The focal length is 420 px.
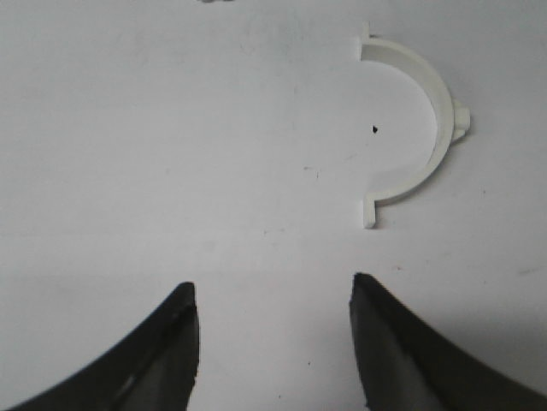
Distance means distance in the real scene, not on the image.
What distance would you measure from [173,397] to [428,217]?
0.251m

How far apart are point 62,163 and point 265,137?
0.165 meters

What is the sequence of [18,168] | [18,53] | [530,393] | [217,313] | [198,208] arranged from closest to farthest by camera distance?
[530,393], [217,313], [198,208], [18,168], [18,53]

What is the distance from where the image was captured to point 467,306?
0.282 meters

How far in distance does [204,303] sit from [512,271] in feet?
0.695

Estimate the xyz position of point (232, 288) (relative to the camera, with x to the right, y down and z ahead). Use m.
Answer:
(-0.027, 0.067, 0.302)

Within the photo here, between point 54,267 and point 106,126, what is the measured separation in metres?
0.117

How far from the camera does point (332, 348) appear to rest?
0.286 m

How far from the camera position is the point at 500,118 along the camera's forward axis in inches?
12.28

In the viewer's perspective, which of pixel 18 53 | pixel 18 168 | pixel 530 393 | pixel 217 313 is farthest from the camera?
pixel 18 53

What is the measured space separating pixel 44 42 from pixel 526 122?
39.7 centimetres

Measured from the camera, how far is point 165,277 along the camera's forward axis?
0.310 m

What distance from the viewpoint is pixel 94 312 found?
30.9 centimetres

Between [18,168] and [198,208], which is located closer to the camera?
[198,208]

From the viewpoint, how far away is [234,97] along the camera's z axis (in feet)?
1.116

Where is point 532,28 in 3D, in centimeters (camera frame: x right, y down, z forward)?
(20.1, -12.8, 32.7)

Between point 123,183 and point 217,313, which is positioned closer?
point 217,313

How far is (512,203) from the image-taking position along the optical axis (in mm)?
296

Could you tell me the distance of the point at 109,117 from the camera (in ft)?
1.139

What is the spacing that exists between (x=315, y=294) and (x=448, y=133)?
0.476 feet

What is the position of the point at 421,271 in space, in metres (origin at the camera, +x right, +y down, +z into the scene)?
(0.104, 0.052, 0.291)

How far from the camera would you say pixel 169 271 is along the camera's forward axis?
1.019 ft

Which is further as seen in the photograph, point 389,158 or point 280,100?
point 280,100
